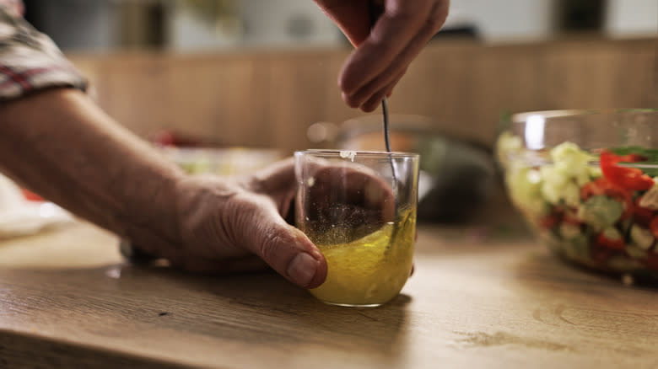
the clear glass tumbler depth (from camera): 36.6 cm.
the spot at (67, 79) to the spot at (370, 6) depth separation: 11.6 cm.
nearer of the spot at (341, 4) and the spot at (46, 93): The spot at (341, 4).
straight-line distance the spot at (370, 6) to the clear glass tumbler near (358, 221): 12.8 cm.
the spot at (46, 93) to the spot at (341, 4) straight line: 25.3 cm.
